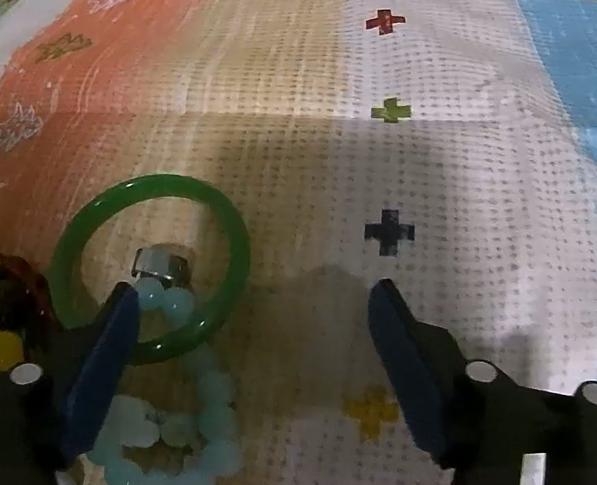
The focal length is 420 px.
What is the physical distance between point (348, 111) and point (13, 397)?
0.150 meters

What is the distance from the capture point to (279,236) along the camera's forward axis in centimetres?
14.2

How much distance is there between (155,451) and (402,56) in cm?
18.5

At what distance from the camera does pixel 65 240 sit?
0.470 feet

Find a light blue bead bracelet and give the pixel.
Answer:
[220,398]

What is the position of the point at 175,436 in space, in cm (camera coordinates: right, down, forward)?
(-3.5, 5.9, 11.3)

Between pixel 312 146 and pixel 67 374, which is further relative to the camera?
pixel 312 146

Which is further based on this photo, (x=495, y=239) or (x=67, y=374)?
(x=495, y=239)

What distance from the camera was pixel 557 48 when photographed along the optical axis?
6.72 inches

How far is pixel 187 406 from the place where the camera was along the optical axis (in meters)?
0.119

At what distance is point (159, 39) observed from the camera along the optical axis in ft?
0.664

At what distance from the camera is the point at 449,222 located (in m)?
0.136

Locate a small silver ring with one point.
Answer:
[164,264]

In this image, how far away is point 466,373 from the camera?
78 millimetres

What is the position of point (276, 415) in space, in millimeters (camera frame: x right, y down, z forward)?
(-6, 51, 115)

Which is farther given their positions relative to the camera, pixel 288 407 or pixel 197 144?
pixel 197 144

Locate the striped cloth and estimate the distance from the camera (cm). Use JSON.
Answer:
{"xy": [399, 166], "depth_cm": 14.8}

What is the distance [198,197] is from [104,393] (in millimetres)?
85

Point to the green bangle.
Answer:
[240, 238]

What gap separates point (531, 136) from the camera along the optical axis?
0.147 metres
